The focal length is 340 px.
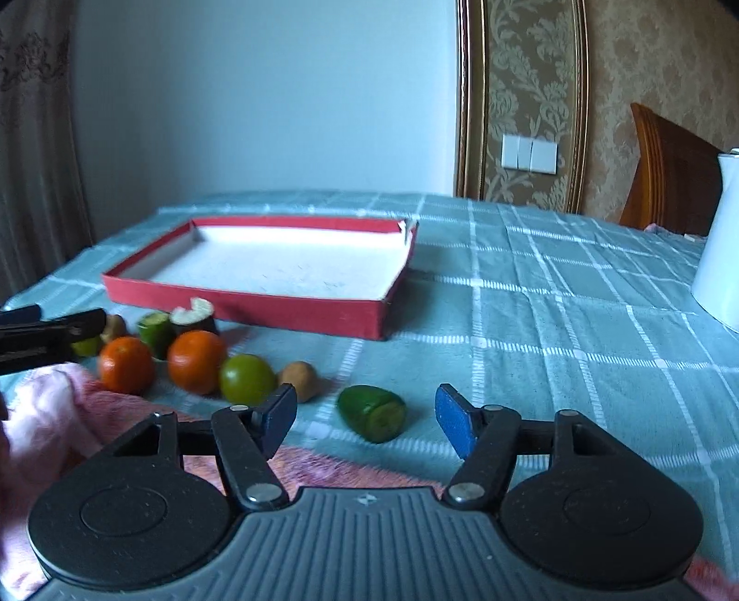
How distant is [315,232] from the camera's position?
16.88 inches

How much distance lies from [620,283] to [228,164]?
3.208ft

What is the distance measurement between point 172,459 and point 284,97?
3.195 feet

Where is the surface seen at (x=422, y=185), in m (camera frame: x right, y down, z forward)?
(0.161, -0.349, 0.931)

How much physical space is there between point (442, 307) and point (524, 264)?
16.0cm

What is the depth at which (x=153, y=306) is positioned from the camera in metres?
0.302

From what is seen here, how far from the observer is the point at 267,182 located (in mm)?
919

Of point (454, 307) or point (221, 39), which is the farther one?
point (221, 39)

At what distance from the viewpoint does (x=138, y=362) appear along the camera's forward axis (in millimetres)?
203

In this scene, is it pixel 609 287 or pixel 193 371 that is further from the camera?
pixel 609 287

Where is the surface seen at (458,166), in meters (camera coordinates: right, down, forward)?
(0.242, -0.370, 0.823)

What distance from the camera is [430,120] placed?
0.839 metres

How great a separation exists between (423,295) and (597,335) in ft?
0.567

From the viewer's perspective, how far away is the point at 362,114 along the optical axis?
83.2 cm

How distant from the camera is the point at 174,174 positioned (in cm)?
88.8

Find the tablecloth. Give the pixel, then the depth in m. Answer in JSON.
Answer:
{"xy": [554, 324], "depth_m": 0.279}

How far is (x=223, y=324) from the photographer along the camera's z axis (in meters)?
0.283

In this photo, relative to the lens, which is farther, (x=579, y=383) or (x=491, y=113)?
(x=491, y=113)
